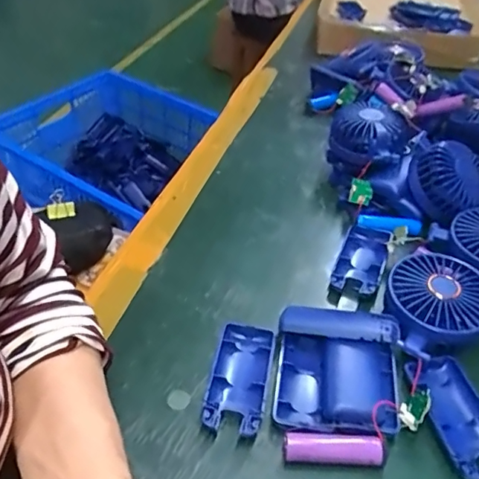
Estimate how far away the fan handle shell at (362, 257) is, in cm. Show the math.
Edge pixels: (359, 228), (336, 292)
True span ≈ 6.6 cm
Span in pixels = sqrt((359 - 336)^2 + (292 - 228)^2) = 68 px
Focal length ≈ 500 px
Distance from the camera = focal length * true span / span in pixels = 500 * 6.6 / 68 = 48.5 cm
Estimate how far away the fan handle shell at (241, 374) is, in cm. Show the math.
Edge pixels: (260, 328), (240, 437)
True span ≈ 8.6 cm
Span in pixels = sqrt((260 - 240)^2 + (437 - 328)^2) = 111 px
Distance from the camera = focal length * true span / span in pixels = 500 * 8.6 / 111 = 38.7 cm
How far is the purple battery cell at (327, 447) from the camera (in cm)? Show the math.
Edge pixels: (283, 447), (383, 451)
True span ≈ 6.9 cm
Span in pixels = sqrt((383 - 283)^2 + (451 - 447)^2) = 100 px
Distance from the camera = focal length * true span / span in pixels = 500 * 6.9 / 100 = 34.5 cm
